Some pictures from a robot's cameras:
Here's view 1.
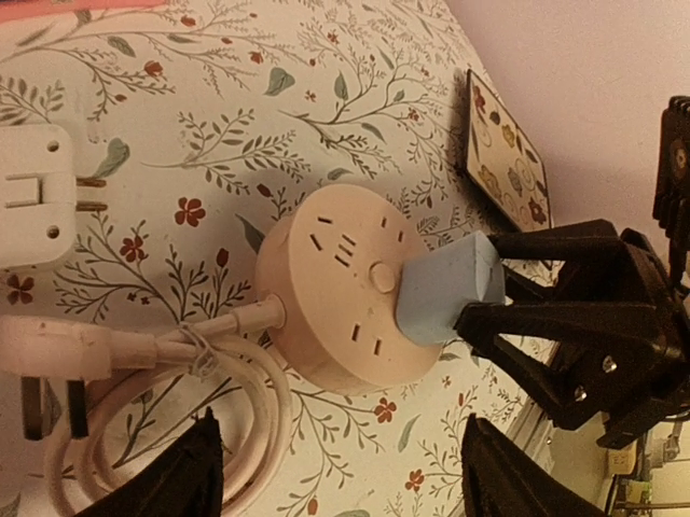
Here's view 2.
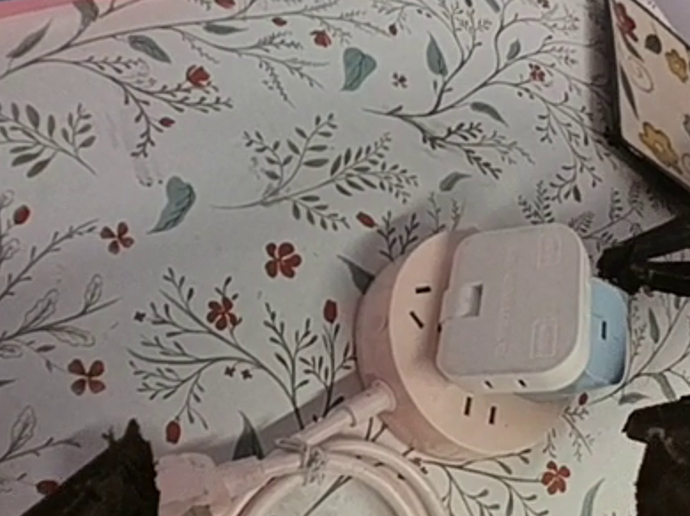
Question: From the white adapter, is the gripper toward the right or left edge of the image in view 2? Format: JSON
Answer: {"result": "left"}

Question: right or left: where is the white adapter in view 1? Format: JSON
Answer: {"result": "left"}

